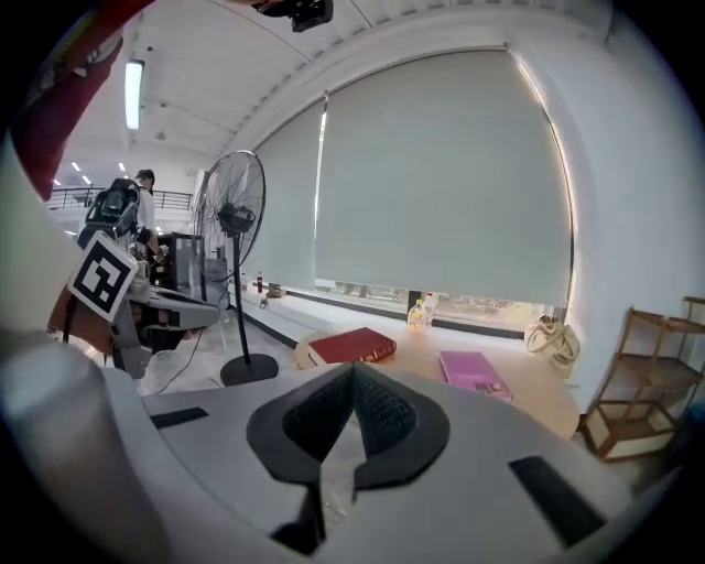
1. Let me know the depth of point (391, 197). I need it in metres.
0.996 metres
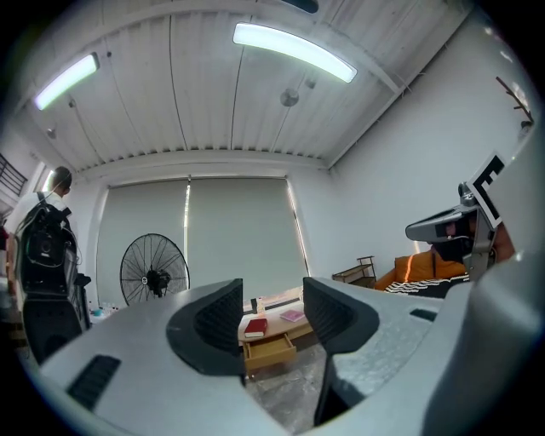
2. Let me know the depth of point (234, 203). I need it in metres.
2.011 metres
